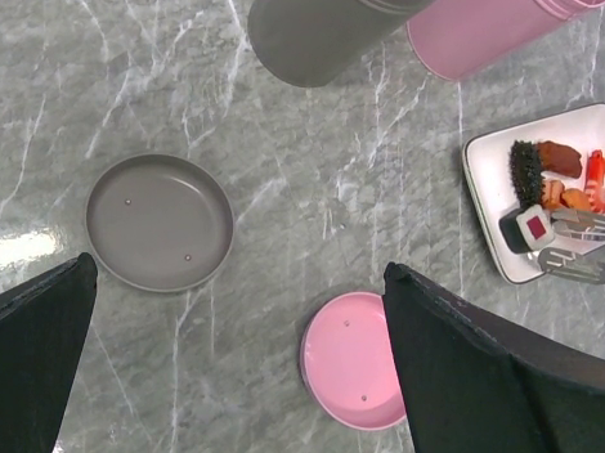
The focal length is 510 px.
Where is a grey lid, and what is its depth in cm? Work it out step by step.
Pixel: (158, 214)
Edge pixels: (86, 223), (234, 223)
Apparent span = 234 - 86 = 148 px
Physical span ≈ 11.5 cm
Depth = focal length * physical span / apparent span = 510 * 11.5 / 148 = 39.6 cm
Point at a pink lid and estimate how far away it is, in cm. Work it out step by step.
Pixel: (346, 363)
Edge pixels: (333, 299), (361, 428)
Apparent span = sqrt((361 - 333)^2 + (428 - 299)^2) = 132 px
Physical span ≈ 10.7 cm
Depth = focal length * physical span / apparent span = 510 * 10.7 / 132 = 41.3 cm
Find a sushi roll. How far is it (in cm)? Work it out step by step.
Pixel: (527, 228)
Edge pixels: (504, 239), (548, 221)
Apparent span = sqrt((548 - 504)^2 + (239 - 221)^2) = 48 px
Physical span ≈ 4.9 cm
Depth = focal length * physical span / apparent span = 510 * 4.9 / 48 = 52.1 cm
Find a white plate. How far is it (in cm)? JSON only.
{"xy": [590, 128], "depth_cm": 58.7}
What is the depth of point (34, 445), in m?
0.111
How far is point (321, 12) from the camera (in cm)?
36.8
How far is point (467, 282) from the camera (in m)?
0.510
